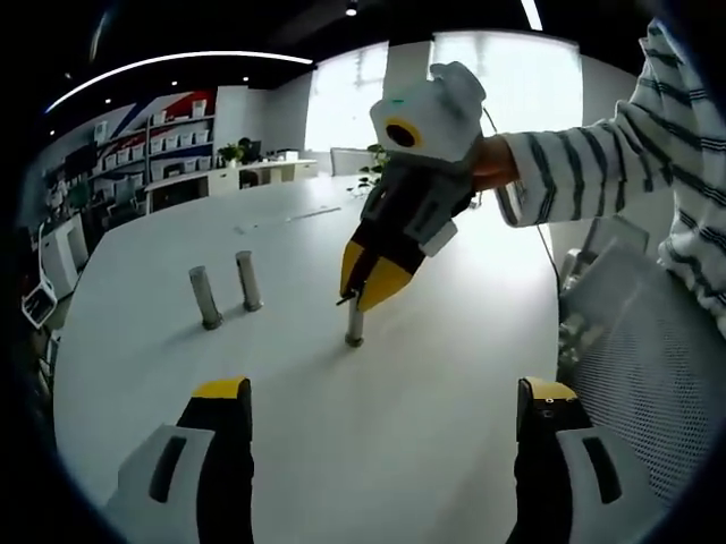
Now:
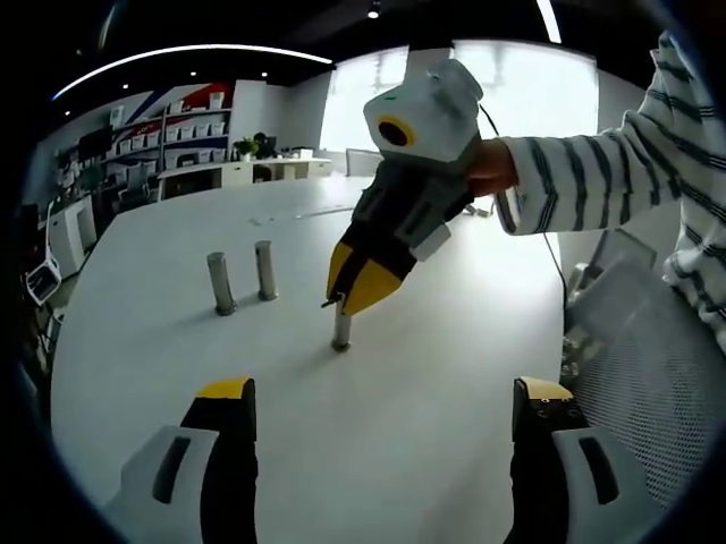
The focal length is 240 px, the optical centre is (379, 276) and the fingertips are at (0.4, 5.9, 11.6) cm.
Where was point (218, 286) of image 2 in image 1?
[202, 300]
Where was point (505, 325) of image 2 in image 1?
[502, 316]
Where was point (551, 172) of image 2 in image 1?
[549, 165]
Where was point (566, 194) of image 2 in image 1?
[564, 186]
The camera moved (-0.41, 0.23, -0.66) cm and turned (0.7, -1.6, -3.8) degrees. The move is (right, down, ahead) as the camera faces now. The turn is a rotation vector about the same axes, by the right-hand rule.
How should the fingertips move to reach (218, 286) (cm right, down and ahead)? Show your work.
In image 1: (202, 300)
Lens distortion: too large to triangulate
Depth ≈ 20.2 cm
Right of the camera ≈ -16.1 cm
Down from the camera ≈ 1.0 cm
Offset = (right, down, depth) - fingertips = (-16.1, 1.0, 20.2) - (0.4, 5.9, 11.6) = (-16.5, -4.9, 8.6) cm
Between the fingers? no
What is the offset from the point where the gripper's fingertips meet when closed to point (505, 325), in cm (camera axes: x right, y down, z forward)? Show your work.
In image 1: (502, 316)
Lens distortion: too large to triangulate
Depth ≈ 27.6 cm
Right of the camera ≈ 16.4 cm
Down from the camera ≈ 6.4 cm
Offset = (right, down, depth) - fingertips = (16.4, 6.4, 27.6) - (0.4, 5.9, 11.6) = (16.0, 0.5, 16.0) cm
Between the fingers? no
